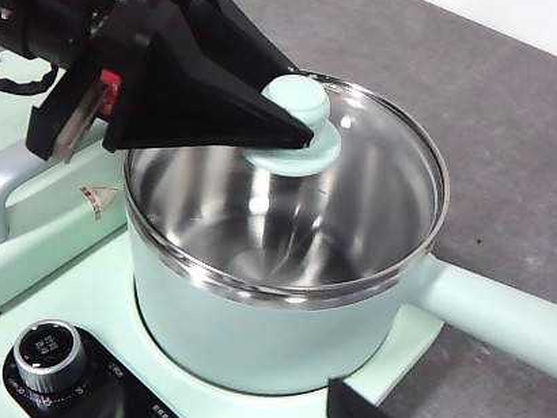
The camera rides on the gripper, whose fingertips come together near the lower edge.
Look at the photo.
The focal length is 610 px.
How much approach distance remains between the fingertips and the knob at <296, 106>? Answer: about 168mm
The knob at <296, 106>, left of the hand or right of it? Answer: right
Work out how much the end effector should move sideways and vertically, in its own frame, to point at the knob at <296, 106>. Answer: 32mm to the right; 36mm up
